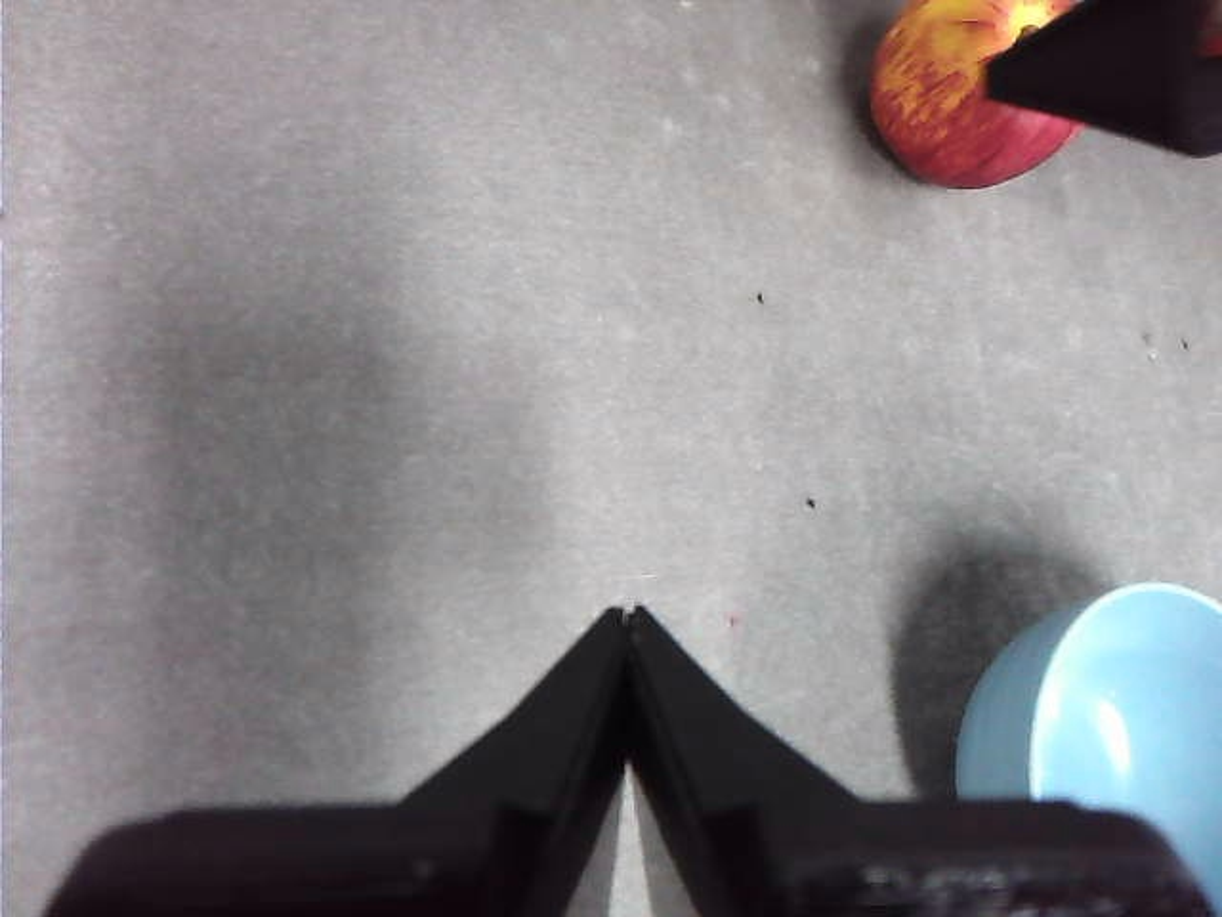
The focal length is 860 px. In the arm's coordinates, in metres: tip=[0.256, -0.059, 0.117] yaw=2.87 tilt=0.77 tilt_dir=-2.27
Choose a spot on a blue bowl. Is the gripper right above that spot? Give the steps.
Blue bowl: at (1096, 711)
Going straight down, the gripper lands at: (475, 688)
Error right in the picture ≈ 0.222 m
Error up in the picture ≈ -0.003 m
Picture right, in the arm's axes = (cos(yaw), sin(yaw)) = (cos(2.87), sin(2.87)) = (-0.963, 0.268)
Picture up, in the arm's axes = (-sin(yaw), cos(yaw)) = (-0.268, -0.963)
Move = error right * picture right + error up * picture up = 0.222 * (-0.963, 0.268) + (-0.003) * (-0.268, -0.963) = (-0.213, 0.062) m
New position = tip + move = (0.256, -0.059) + (-0.213, 0.062) = (0.043, 0.003) m
Length of the move = sqrt((-0.213)^2 + 0.062^2) = 0.222 m
Lined up (within 0.02 m)? 0.222 >= 0.02, so no
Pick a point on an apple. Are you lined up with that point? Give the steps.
Apple: at (957, 138)
Going straight down, the gripper lands at: (475, 688)
Error right in the picture ≈ 0.152 m
Error up in the picture ≈ 0.186 m
Picture right, in the arm's axes = (cos(yaw), sin(yaw)) = (cos(2.87), sin(2.87)) = (-0.963, 0.268)
Picture up, in the arm's axes = (-sin(yaw), cos(yaw)) = (-0.268, -0.963)
Move = error right * picture right + error up * picture up = 0.152 * (-0.963, 0.268) + 0.186 * (-0.268, -0.963) = (-0.196, -0.138) m
New position = tip + move = (0.256, -0.059) + (-0.196, -0.138) = (0.060, -0.197) m
Length of the move = sqrt((-0.196)^2 + (-0.138)^2) = 0.240 m
Lined up (within 0.02 m)? 0.240 >= 0.02, so no
